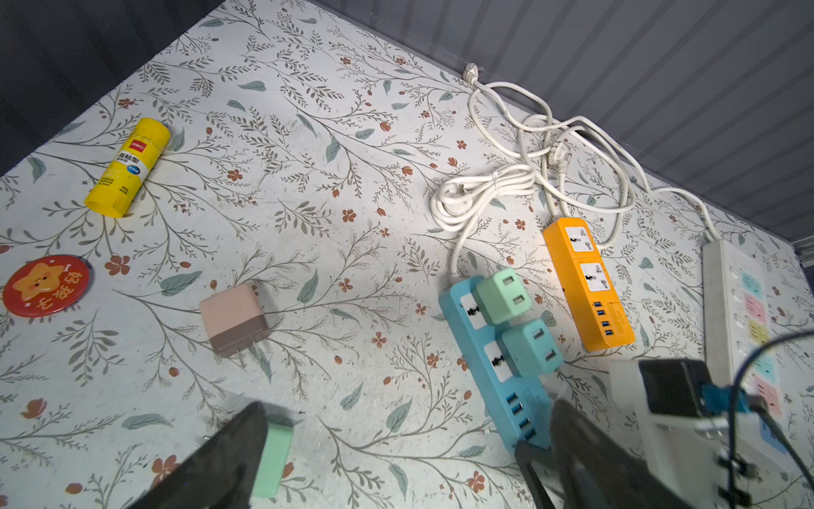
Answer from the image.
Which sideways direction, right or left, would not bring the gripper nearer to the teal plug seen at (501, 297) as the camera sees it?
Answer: left
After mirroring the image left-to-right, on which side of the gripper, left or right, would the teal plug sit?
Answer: left
